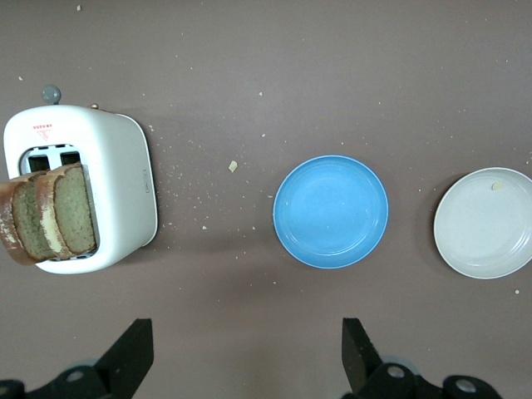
Is the toaster closer to the image's right edge than to its left edge?
No.
Suppose a robot drags the toaster a little to the right. Relative to the image, is that toward the centre or away from the centre?
Toward the centre.
